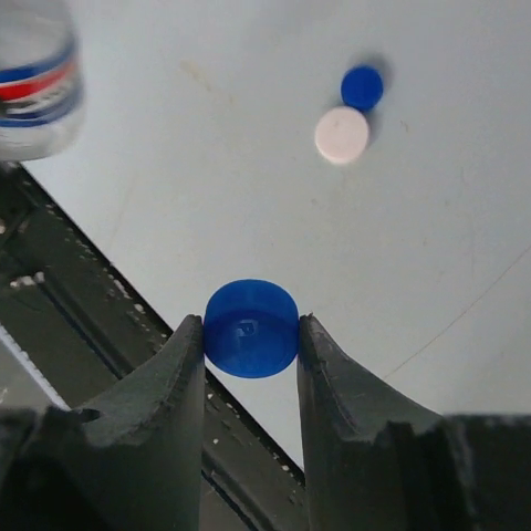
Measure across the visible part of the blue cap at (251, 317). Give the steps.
Actual size: about 3.0 cm
Edges: (251, 279), (251, 378)
Size in the image = 378 - 279 = 99 px
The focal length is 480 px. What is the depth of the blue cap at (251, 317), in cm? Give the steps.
Distance from the camera = focal length * actual size / size in the image = 480 * 3.0 / 99 = 14.5 cm
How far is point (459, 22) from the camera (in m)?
0.328
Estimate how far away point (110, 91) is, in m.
0.402
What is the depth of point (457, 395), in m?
0.347
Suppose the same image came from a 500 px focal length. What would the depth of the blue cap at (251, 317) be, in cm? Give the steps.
Distance from the camera = focal length * actual size / size in the image = 500 * 3.0 / 99 = 15.2 cm
